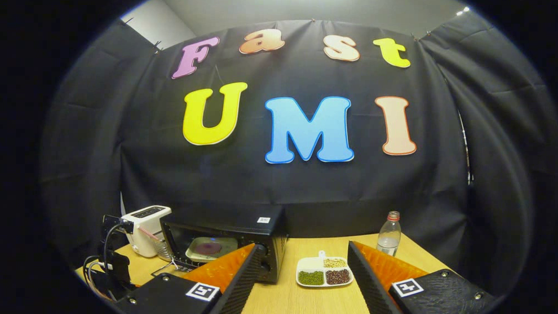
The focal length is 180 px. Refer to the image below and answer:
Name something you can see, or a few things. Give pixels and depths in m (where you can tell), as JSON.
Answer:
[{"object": "divided snack dish", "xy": [325, 272], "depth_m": 0.365}, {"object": "water bottle", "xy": [389, 233]}]

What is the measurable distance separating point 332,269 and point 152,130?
1.060 meters

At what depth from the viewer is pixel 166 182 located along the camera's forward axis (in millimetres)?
738

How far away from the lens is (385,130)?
60.1cm

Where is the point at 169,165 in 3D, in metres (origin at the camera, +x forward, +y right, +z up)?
(0.734, -0.529, -0.030)

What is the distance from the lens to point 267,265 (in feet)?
1.133

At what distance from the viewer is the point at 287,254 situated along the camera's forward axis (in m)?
0.513

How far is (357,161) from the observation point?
609 mm

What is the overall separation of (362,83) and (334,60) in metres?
0.181

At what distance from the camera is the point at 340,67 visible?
2.175 ft

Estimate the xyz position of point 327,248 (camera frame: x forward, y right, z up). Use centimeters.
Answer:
(52.7, 16.4, -36.4)

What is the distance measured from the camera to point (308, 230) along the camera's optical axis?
2.032ft

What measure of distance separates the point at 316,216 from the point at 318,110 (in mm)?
461

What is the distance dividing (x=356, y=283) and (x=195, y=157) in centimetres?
77.5

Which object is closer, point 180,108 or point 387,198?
point 387,198

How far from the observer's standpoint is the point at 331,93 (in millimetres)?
651

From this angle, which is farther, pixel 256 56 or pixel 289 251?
pixel 256 56

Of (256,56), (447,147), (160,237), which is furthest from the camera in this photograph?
(256,56)
